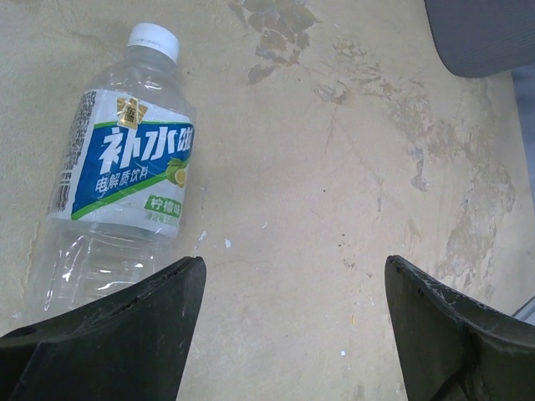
In a y-up frame laid over the photo, is the y component of the offset vector from the white cap @ column 150, row 35 toward the bottle @ column 110, row 225 positive or negative? -> negative
Without any mirroring error, which side of the gripper does the white cap @ column 150, row 35 show up on in the camera image, left or right? -> left
If this photo were flipped upside down, would the bottle @ column 110, row 225 appear below the white cap @ column 150, row 35? -> no
